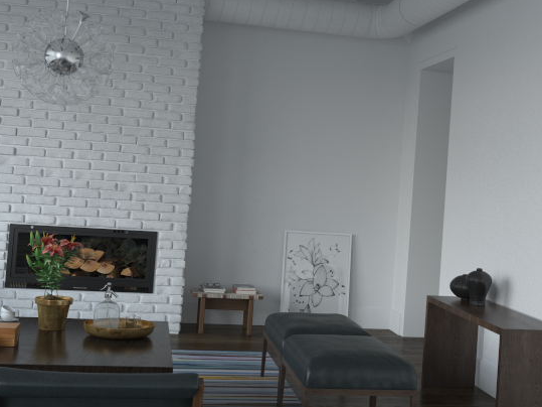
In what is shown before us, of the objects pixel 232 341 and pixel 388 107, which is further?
pixel 388 107

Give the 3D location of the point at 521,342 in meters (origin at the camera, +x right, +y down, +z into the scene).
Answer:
(1.35, 0.75, 4.76)

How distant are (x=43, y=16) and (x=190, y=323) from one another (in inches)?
151

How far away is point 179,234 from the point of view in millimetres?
7618

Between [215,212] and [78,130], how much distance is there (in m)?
1.47

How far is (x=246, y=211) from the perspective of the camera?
8.29 m

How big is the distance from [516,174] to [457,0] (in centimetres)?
136

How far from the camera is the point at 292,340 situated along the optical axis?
5113 millimetres

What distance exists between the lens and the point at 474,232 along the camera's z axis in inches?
253

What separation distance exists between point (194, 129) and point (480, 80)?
249 cm

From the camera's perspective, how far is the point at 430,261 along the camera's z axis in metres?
8.12

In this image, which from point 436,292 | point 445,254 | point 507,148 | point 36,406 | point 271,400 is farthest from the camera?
point 436,292

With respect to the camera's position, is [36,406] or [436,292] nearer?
[36,406]

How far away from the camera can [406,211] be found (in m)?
8.19

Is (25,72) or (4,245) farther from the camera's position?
(4,245)

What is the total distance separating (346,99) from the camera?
8.37 meters

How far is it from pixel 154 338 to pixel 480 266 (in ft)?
8.00

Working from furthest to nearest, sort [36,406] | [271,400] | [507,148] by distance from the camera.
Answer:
[507,148], [271,400], [36,406]

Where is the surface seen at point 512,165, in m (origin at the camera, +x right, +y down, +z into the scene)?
(1.60, -0.25, 5.78)

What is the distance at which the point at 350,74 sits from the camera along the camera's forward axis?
8.37m

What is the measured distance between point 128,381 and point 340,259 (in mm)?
5611

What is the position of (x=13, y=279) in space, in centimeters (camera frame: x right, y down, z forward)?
(-205, 60, 747)

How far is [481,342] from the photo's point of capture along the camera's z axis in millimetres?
6169
